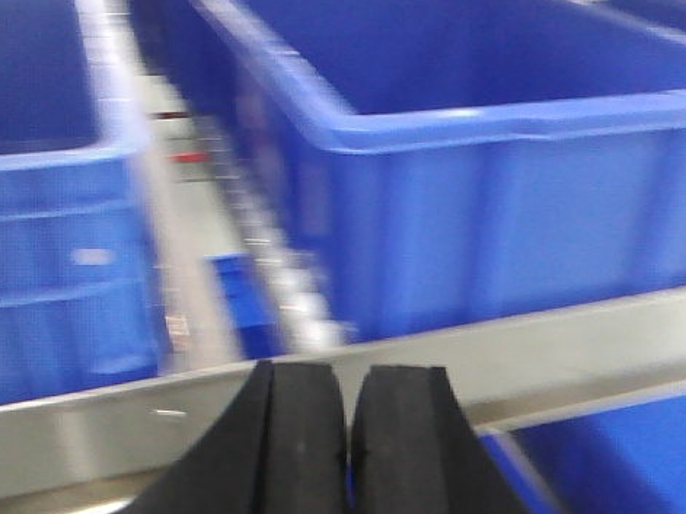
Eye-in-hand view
**Question:** what depth is pixel 127,283 at
Measure in millimeters. Tell me briefly.
**Answer:** It's 400 millimetres away.

**Question:** what depth is pixel 50,441 at
Measure in millimeters. Tell me briefly.
**Answer:** It's 420 millimetres away.

**Question:** what depth is pixel 239,223 at
Measure in millimeters. Tell me briefly.
**Answer:** It's 688 millimetres away.

**Question:** what depth is pixel 2,431 at
Measure in millimeters. Tell me briefly.
**Answer:** It's 408 millimetres away.

**Question:** what depth is pixel 222,63 at
Measure in millimeters. Tell me briefly.
**Answer:** It's 652 millimetres away.

**Question:** what depth is pixel 584,85 at
Measure in millimeters. Tell me briefly.
**Answer:** It's 681 millimetres away.

